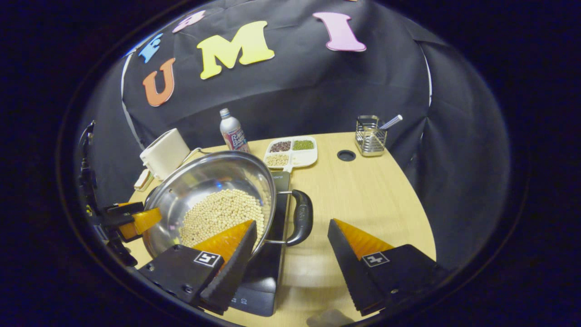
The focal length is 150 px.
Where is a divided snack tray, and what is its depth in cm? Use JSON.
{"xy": [301, 157], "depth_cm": 41.6}
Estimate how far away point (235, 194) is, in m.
0.274
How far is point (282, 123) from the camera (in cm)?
62.9
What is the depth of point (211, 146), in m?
0.730
